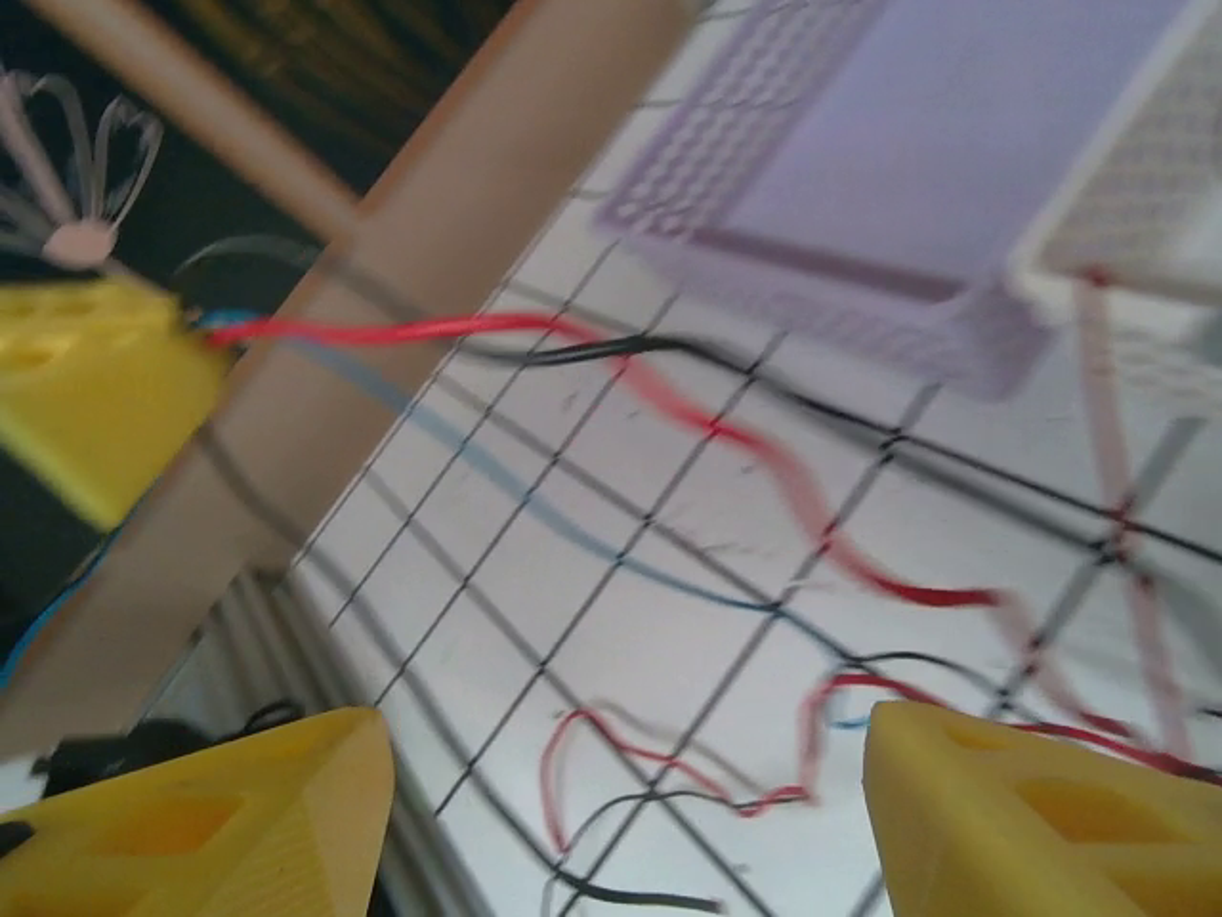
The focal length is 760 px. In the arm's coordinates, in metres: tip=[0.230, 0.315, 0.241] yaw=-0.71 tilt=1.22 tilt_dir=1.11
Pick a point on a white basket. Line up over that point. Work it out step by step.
White basket: pixel (1135, 214)
Where the gripper would land: below the picture
Error right in the picture ≈ 0.126 m
Error up in the picture ≈ 0.225 m
Picture right, in the arm's axes = (cos(yaw), sin(yaw)) = (cos(-0.71), sin(-0.71)) = (0.758, -0.652)
Picture up, in the arm's axes = (-sin(yaw), cos(yaw)) = (0.652, 0.758)
Move = error right · picture right + error up · picture up = 0.126 · (0.758, -0.652) + 0.225 · (0.652, 0.758) = (0.242, 0.088) m
Goal = tip + move = (0.230, 0.315) + (0.242, 0.088) = (0.472, 0.403) m
Length of the move = √(0.242² + 0.088²) = 0.258 m
Lined up before the move (within 0.02 m)? 0.258 ≥ 0.02, so no
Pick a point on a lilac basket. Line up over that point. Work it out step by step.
Lilac basket: pixel (842, 190)
Where the gripper would land: below the picture
Error right in the picture ≈ 0.026 m
Error up in the picture ≈ 0.381 m
Picture right, in the arm's axes = (cos(yaw), sin(yaw)) = (cos(-0.71), sin(-0.71)) = (0.758, -0.652)
Picture up, in the arm's axes = (-sin(yaw), cos(yaw)) = (0.652, 0.758)
Move = error right · picture right + error up · picture up = 0.026 · (0.758, -0.652) + 0.381 · (0.652, 0.758) = (0.268, 0.272) m
Goal = tip + move = (0.230, 0.315) + (0.268, 0.272) = (0.498, 0.587) m
Length of the move = √(0.268² + 0.272²) = 0.382 m
Lined up before the move (within 0.02 m)? 0.382 ≥ 0.02, so no
